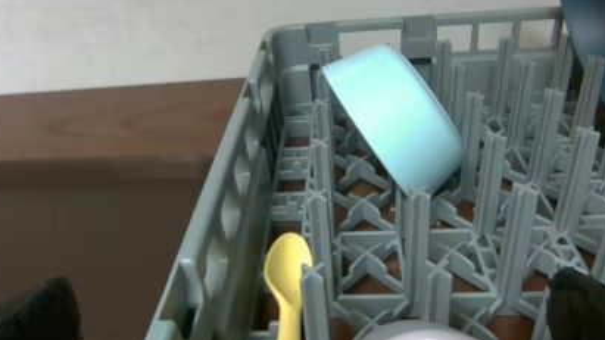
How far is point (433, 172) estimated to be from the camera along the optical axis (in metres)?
0.298

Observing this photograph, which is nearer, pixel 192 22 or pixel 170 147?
pixel 170 147

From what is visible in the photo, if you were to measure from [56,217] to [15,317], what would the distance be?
0.365 m

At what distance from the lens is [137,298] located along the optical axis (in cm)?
32.4

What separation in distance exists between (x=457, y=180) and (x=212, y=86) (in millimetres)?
346

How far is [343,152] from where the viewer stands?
0.432 meters

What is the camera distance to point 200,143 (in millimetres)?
489

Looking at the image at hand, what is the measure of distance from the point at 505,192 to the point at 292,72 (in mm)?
239

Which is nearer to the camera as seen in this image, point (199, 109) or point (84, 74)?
point (199, 109)

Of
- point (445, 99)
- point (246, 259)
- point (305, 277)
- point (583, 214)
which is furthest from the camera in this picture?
point (445, 99)

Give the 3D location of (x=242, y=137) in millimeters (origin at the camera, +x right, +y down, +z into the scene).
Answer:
(-39, -21, 308)

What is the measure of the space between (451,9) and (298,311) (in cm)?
43.3

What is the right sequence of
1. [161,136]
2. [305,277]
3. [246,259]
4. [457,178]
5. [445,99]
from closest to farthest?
[305,277], [246,259], [457,178], [445,99], [161,136]

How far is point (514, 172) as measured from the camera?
0.372 m

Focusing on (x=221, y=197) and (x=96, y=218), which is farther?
(x=96, y=218)

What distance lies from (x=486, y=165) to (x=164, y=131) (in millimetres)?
347

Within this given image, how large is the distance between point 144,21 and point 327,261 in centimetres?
43.6

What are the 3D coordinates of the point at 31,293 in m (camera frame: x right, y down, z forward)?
(-0.047, 0.022, 0.084)

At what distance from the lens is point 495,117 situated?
444 millimetres

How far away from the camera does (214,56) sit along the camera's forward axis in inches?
23.66

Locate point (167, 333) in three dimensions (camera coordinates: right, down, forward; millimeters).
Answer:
(-50, 60, 180)

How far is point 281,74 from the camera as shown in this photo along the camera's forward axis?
1.559 ft

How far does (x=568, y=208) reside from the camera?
12.19 inches
